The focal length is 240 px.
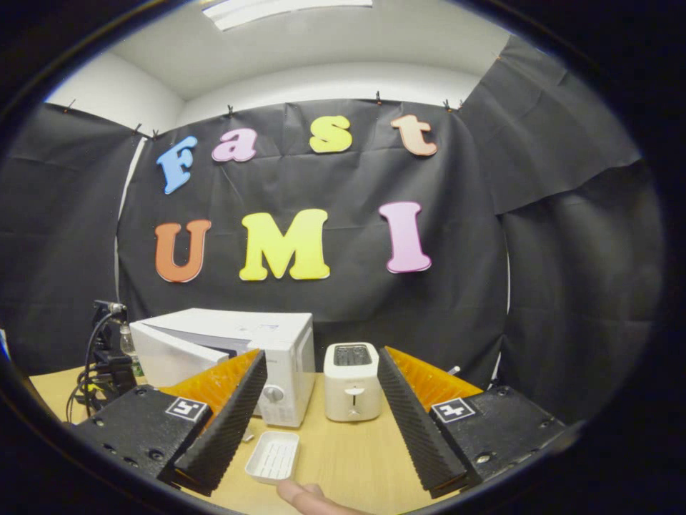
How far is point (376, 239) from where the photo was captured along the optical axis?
0.834m

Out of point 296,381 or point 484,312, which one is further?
point 484,312

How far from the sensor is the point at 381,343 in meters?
0.779

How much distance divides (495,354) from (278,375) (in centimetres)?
89.0

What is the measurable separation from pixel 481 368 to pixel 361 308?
63.1cm

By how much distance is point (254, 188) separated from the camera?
0.877 meters

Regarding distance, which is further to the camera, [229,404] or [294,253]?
[294,253]

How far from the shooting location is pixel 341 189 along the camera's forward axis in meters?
0.881

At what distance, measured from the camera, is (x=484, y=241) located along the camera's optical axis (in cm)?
78.9

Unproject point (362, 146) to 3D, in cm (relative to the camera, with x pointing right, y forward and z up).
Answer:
(10.0, 89.9, 54.9)

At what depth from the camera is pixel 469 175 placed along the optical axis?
0.831 m

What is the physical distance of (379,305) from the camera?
795 millimetres

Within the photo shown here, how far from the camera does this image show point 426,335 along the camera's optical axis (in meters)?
0.773

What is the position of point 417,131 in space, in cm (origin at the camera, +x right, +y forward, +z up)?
(36.8, 87.8, 65.8)

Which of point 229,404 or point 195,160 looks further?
point 195,160

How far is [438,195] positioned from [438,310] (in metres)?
0.493

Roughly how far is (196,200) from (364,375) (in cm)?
101.3
